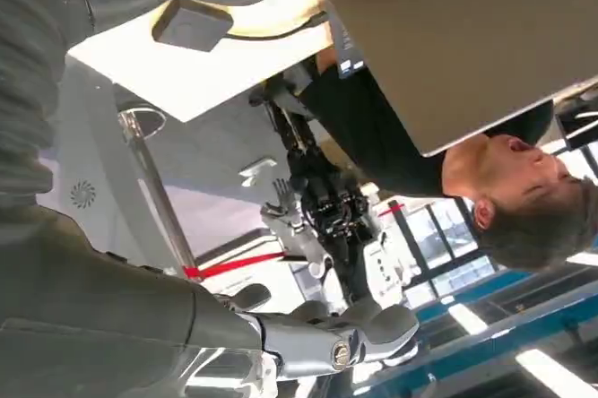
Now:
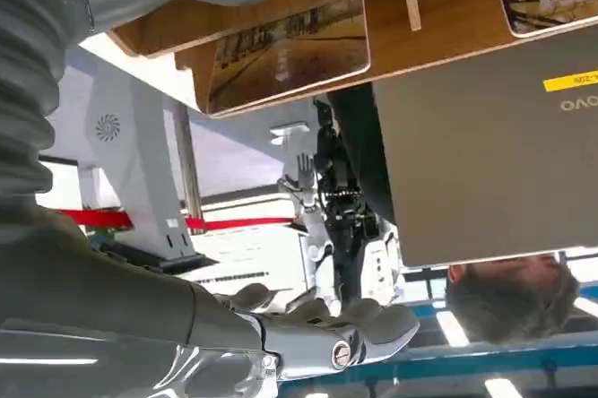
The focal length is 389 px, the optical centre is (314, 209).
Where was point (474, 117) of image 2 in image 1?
[439, 20]
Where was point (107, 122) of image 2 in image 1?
[81, 190]
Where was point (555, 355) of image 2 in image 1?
[572, 312]
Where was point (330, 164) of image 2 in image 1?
[306, 182]
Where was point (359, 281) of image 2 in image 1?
[366, 285]
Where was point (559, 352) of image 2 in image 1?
[575, 308]
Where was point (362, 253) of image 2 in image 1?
[362, 258]
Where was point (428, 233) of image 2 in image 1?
[431, 121]
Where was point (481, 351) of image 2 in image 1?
[501, 330]
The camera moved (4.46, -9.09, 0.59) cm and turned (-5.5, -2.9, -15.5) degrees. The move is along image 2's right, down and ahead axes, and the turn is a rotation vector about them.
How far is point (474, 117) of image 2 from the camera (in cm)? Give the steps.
In image 1: (439, 20)
Lens distortion: small
Corrected for the turn = (439, 20) rotated by (5.5, 2.9, 15.5) degrees = (523, 14)
Disparity in y = 14 - 117 = -103 px
Pixels from centre = 14 - 209 = -195 px
Depth = (focal length * move down - pixels from centre * move ahead) / disparity = (389 * (-9.09) - (-195) * 0.59) / (-103) = (-3536.01 - (-115.05)) / (-103) = -3420.96 / (-103) = 33.2 cm
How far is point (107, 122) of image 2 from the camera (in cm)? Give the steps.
In image 1: (81, 190)
Lens distortion: small
Corrected for the turn = (81, 190) rotated by (5.5, 2.9, 15.5) degrees = (121, 95)
Disparity in y = 95 - 122 = -27 px
Pixels from centre = 95 - 209 = -114 px
Depth = (focal length * move down - pixels from centre * move ahead) / disparity = (389 * (-9.09) - (-114) * 0.59) / (-27) = (-3536.01 - (-67.26)) / (-27) = -3468.75 / (-27) = 128.5 cm
